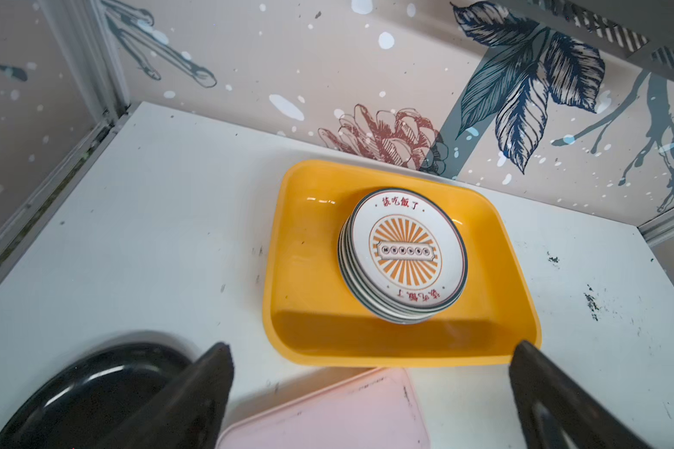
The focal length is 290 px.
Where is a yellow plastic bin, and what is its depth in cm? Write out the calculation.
Position in the image: (308, 251)
Edges: (401, 366), (404, 175)
Span in pixels = √((404 − 401)² + (366 − 175)²) = 191 px
Real span ≈ 25.2 cm
Distance from the camera = focal length × real span ÷ span in pixels = 290 × 25.2 ÷ 191 = 38.3 cm
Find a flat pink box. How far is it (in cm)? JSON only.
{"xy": [330, 420], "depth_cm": 28.6}
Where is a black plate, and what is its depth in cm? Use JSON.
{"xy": [84, 394], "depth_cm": 25.4}
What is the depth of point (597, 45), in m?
0.273
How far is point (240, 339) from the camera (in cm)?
32.7
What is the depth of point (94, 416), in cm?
25.0
